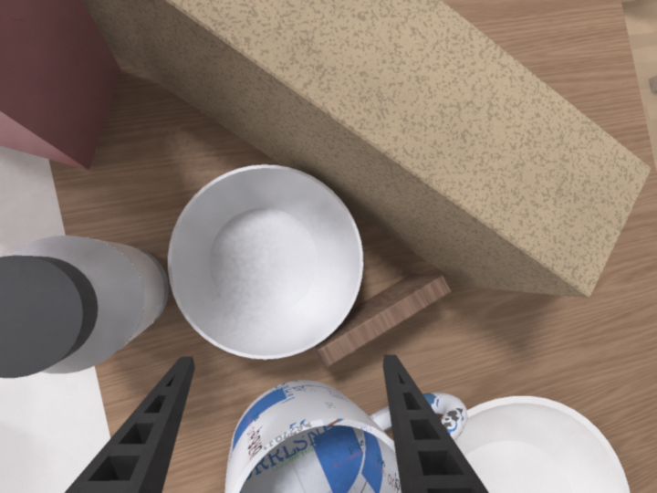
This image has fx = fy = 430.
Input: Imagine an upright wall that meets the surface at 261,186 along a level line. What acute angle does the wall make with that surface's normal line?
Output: ~60 degrees
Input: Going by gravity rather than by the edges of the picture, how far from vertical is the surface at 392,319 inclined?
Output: ~89 degrees
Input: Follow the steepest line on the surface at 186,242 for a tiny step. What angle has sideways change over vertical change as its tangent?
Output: ~24 degrees
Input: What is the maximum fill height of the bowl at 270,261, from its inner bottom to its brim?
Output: ~1.2 inches
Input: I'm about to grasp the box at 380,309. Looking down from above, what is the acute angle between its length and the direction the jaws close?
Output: ~28 degrees
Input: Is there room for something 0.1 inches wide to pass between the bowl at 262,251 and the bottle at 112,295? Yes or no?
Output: Yes
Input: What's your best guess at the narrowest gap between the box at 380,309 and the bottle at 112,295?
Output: ~2.8 inches
